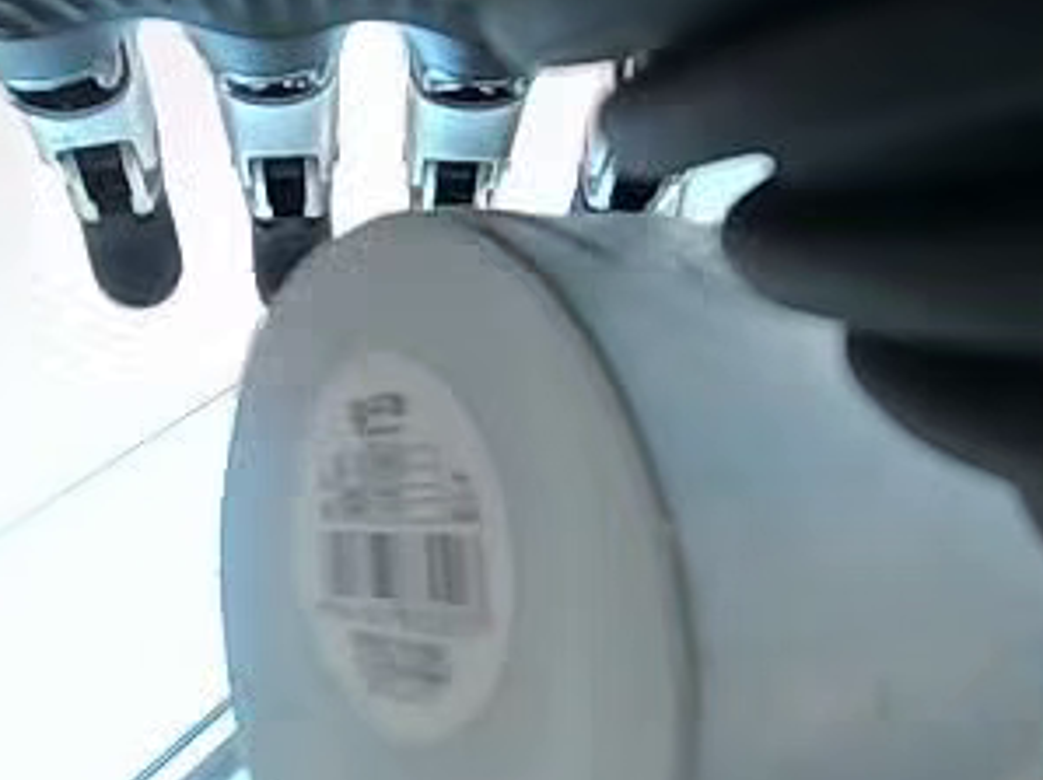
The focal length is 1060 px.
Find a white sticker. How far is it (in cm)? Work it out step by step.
Position in the image: (404, 529)
Endpoints: (404, 358), (404, 739)
Size in pixels = 739 − 358 = 381 px
Real size ≈ 3.5 cm
Distance = focal length × real size ÷ size in pixels = 1060 × 3.5 ÷ 381 = 9.7 cm
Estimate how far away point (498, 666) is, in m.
0.089
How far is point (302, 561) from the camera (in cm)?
11.0
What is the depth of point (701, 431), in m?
0.081
